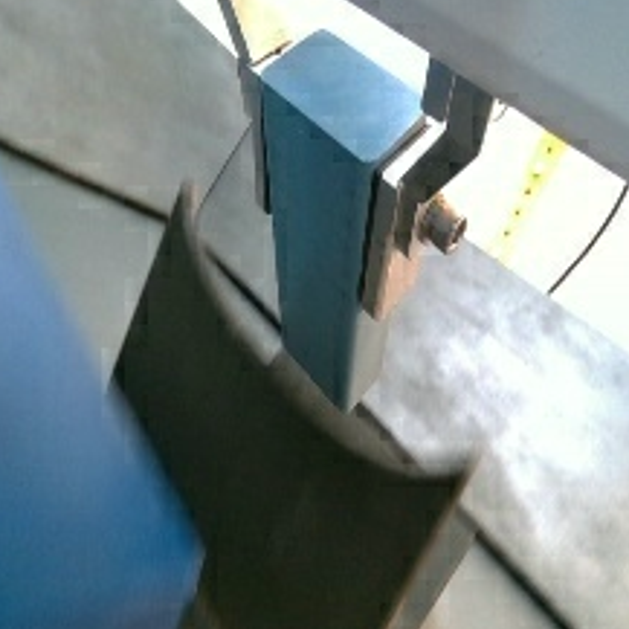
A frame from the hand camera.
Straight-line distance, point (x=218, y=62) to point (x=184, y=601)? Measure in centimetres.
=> 56.9 centimeters
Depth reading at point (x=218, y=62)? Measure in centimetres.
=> 56.1 centimeters
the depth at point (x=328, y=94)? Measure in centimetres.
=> 12.2 centimeters
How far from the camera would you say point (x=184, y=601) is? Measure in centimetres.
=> 6.8 centimeters
